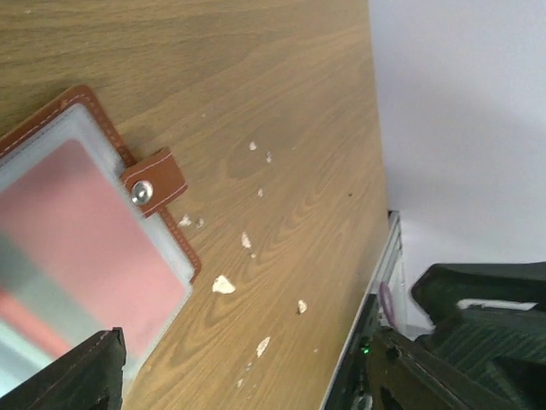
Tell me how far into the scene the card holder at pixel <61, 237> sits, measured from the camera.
4.8 inches
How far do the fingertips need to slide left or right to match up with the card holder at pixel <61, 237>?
left by 2.4 inches
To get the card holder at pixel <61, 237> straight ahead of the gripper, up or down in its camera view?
up
